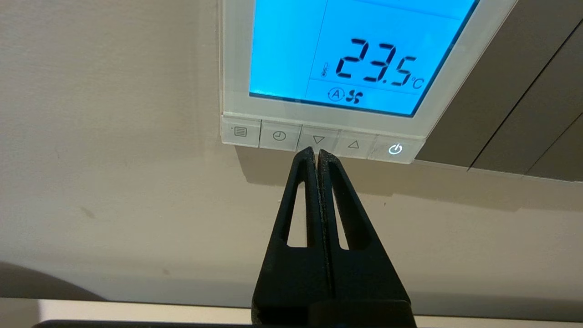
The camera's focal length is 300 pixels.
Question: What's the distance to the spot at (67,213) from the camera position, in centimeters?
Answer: 18.4 centimeters

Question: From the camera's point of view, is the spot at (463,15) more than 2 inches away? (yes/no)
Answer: Yes

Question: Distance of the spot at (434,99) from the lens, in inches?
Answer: 4.2 inches

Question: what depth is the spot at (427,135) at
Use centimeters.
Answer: 11.9 centimeters

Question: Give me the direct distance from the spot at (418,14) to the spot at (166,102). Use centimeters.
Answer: 10.1 centimeters

